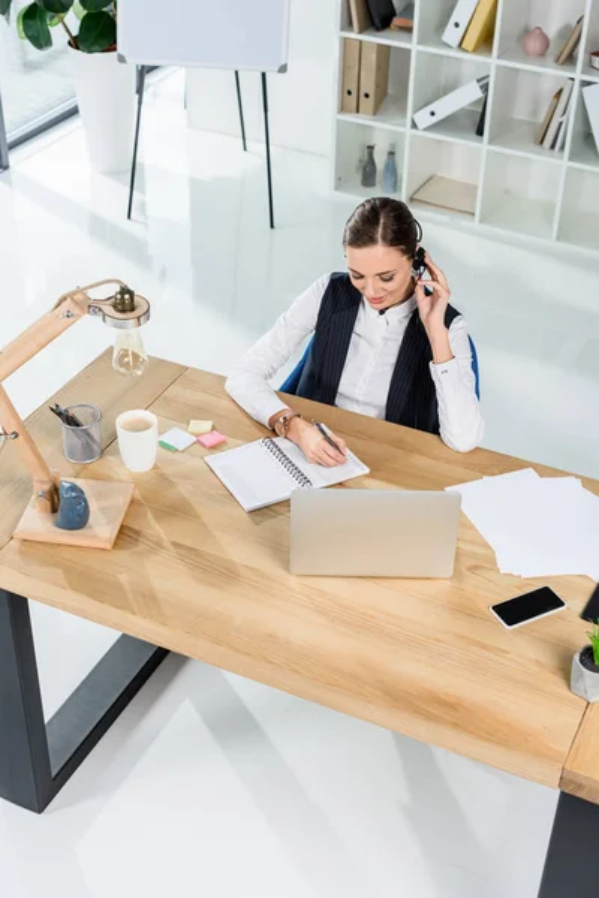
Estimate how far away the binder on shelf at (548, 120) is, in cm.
512.5
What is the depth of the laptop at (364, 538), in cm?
213.7
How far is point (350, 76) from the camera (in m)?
5.32
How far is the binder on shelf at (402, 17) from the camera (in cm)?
519.9
